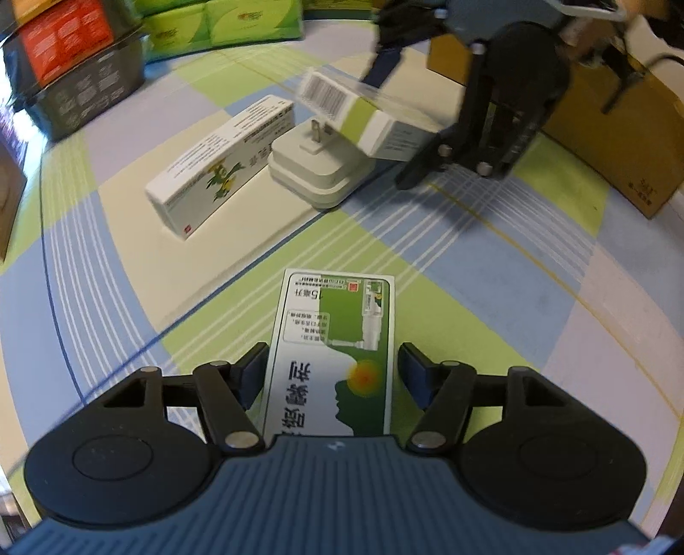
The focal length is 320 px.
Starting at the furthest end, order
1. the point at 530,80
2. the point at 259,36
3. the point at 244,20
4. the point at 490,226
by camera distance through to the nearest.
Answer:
the point at 259,36 → the point at 244,20 → the point at 490,226 → the point at 530,80

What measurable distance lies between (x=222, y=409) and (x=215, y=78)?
14.94 inches

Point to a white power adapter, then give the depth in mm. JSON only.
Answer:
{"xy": [316, 170], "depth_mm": 195}

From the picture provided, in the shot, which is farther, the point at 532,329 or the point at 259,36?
the point at 259,36

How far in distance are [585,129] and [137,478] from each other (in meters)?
0.406

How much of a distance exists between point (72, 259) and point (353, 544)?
0.267 m

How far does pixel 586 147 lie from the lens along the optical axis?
0.248m

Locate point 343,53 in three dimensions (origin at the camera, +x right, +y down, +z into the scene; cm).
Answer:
(1.1, -28.7, 34.6)

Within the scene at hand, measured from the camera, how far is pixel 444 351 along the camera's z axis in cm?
16.8

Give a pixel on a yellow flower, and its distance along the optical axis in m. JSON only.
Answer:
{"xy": [222, 170], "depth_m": 0.197}

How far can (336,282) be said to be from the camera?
15.7 centimetres

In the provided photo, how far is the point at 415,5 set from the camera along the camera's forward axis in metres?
0.155

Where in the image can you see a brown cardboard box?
(611,141)

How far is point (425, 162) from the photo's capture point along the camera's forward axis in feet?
0.598

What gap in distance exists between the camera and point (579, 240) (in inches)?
8.21

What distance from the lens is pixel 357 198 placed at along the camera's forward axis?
22.1 cm

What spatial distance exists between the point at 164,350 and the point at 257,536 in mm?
155

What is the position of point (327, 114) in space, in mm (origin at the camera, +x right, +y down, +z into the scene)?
(-5, -88, 162)

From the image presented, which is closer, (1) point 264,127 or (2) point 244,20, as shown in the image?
(1) point 264,127

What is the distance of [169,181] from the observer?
17.5 centimetres
